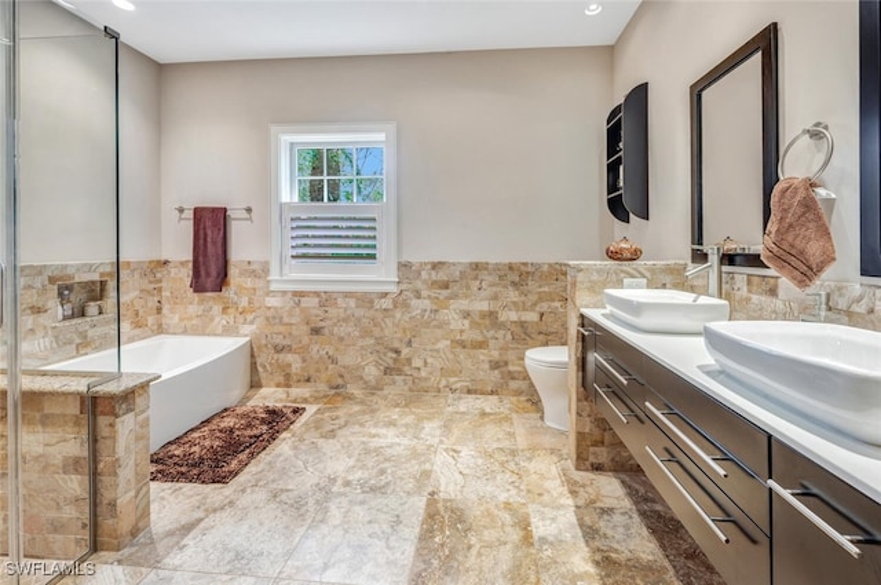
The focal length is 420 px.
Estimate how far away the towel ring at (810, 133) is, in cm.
131.0
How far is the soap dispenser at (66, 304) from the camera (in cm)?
232.0
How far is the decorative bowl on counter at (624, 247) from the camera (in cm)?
223.8
